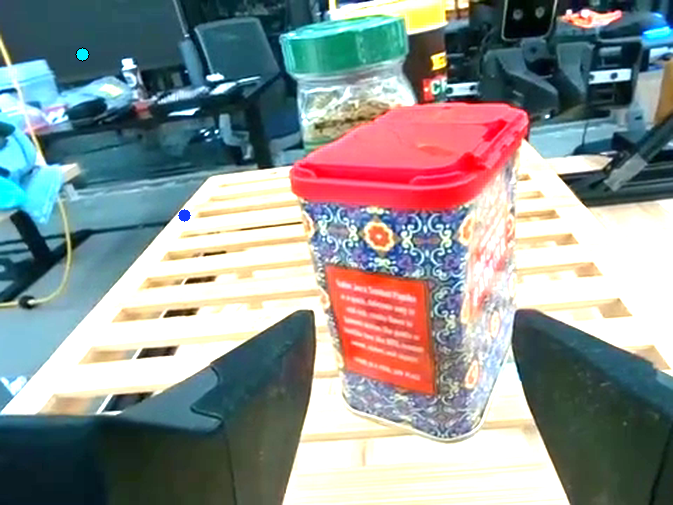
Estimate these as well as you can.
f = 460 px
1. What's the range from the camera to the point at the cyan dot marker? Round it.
2.7 m
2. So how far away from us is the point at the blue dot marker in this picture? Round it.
0.3 m
